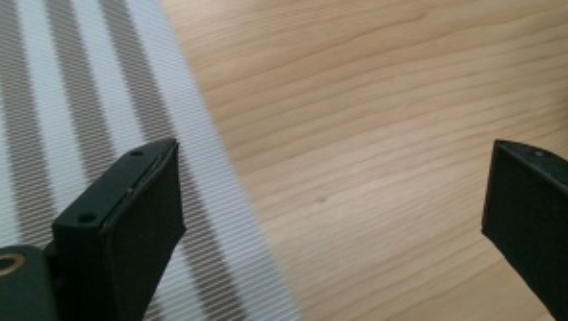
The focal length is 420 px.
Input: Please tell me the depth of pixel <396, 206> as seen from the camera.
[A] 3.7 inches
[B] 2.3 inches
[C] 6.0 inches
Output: [C]
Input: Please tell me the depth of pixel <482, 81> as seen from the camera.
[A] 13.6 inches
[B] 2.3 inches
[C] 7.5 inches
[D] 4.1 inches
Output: [C]
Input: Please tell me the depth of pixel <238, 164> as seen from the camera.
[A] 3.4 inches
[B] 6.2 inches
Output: [B]
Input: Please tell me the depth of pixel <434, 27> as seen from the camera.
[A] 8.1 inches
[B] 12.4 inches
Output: [A]
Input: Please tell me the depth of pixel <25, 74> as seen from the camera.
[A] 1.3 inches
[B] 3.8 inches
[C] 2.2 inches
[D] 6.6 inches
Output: [D]
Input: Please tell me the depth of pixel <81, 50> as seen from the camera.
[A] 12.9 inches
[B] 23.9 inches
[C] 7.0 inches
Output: [C]
